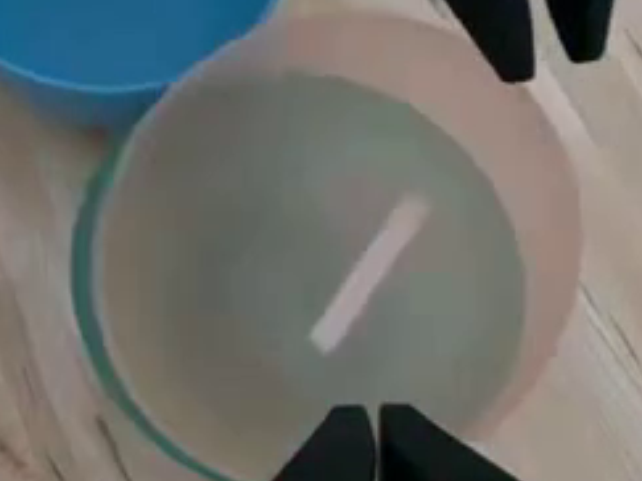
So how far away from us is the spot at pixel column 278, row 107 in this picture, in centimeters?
30.2 cm
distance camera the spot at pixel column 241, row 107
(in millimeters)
298 mm
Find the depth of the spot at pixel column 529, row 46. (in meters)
0.241 m
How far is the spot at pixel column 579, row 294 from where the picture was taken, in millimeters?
413 mm
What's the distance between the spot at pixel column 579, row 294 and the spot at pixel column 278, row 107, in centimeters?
19.1 cm
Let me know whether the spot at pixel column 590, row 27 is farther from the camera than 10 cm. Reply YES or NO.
YES
